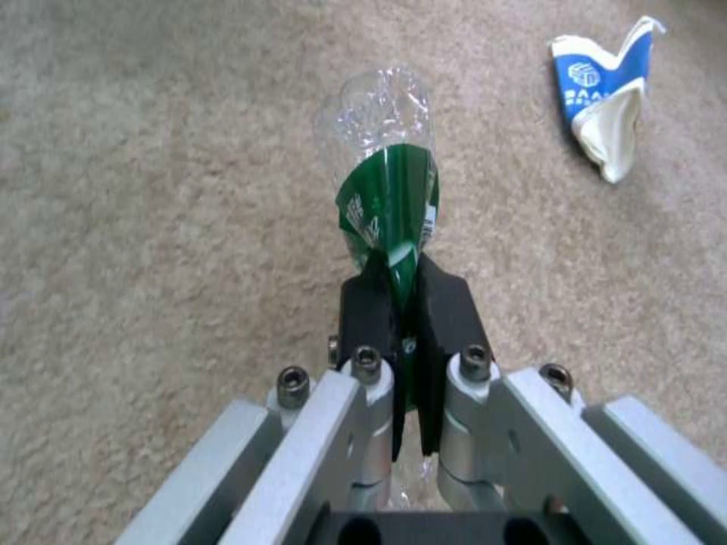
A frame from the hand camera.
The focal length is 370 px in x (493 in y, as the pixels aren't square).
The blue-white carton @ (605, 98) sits 30cm from the camera.
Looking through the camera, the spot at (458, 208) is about 27cm away.
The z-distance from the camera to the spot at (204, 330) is 18cm.
